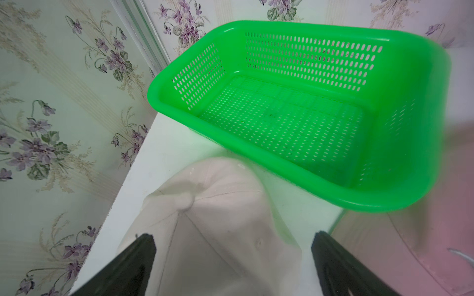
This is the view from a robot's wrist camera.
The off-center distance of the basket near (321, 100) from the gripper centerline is 7 in right.
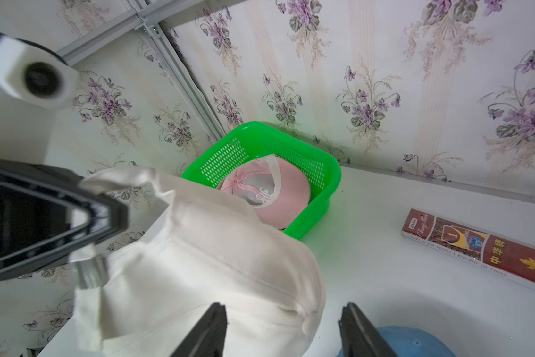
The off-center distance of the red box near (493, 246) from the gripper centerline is 12 in right.
